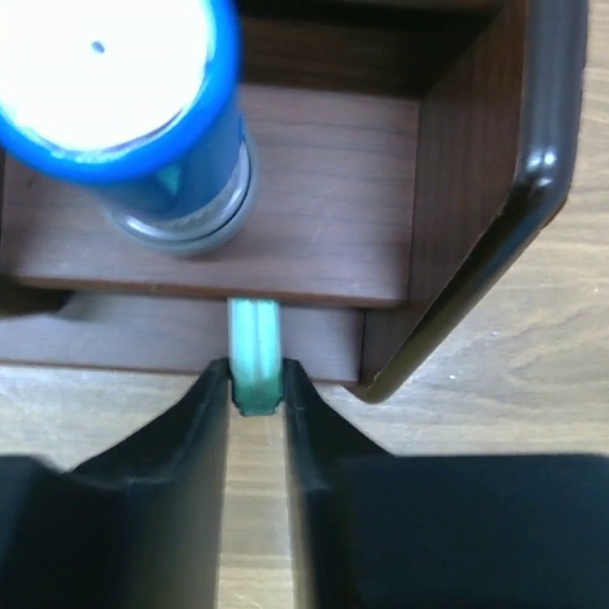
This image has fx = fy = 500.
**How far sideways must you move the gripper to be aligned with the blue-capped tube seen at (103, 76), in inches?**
0.5in to the left to line up with the blue-capped tube seen at (103, 76).

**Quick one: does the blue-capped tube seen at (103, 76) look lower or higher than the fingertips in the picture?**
The blue-capped tube seen at (103, 76) is higher in the picture.

